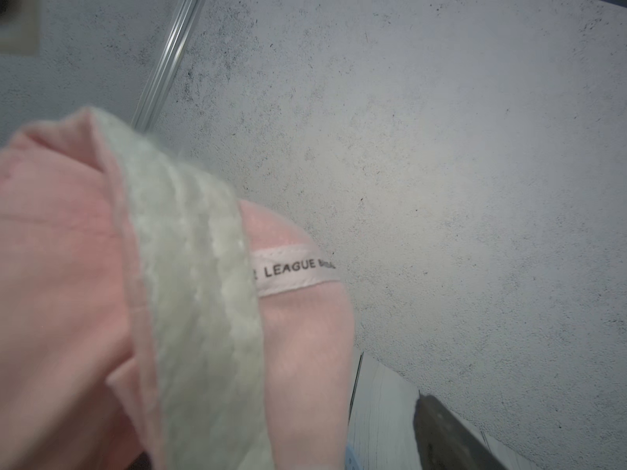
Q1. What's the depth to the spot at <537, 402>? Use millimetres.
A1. around 427 mm

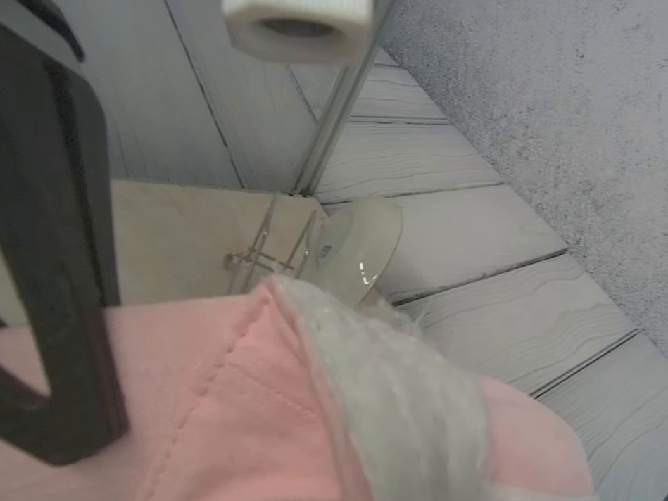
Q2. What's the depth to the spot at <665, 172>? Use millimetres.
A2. around 450 mm

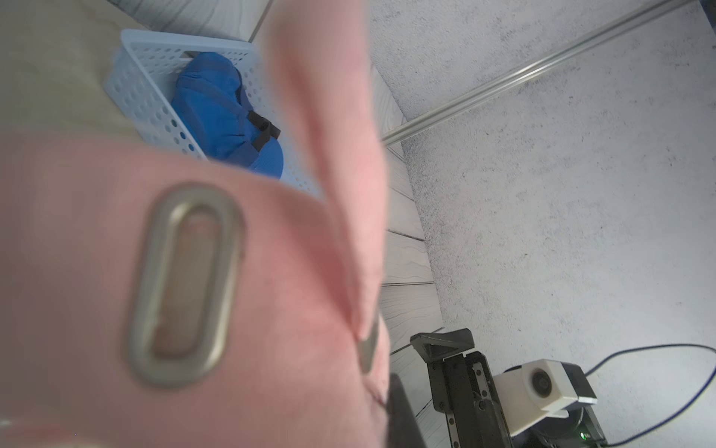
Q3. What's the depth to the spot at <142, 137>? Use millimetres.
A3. around 311 mm

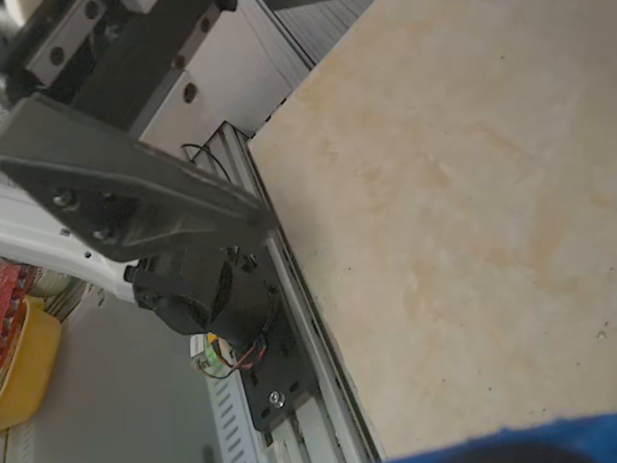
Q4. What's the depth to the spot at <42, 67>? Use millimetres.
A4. around 164 mm

